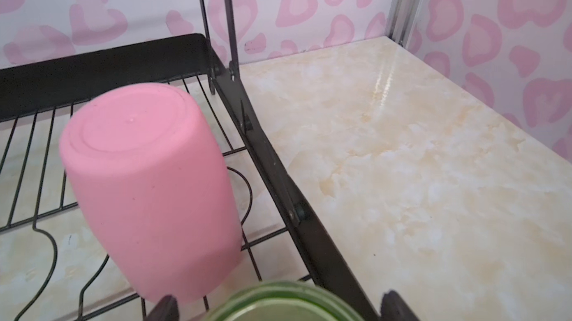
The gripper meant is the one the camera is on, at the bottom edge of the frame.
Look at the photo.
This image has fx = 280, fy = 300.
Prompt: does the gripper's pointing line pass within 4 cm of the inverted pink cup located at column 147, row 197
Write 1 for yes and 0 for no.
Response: 0

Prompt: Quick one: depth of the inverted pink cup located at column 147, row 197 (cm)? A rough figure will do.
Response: About 11 cm.

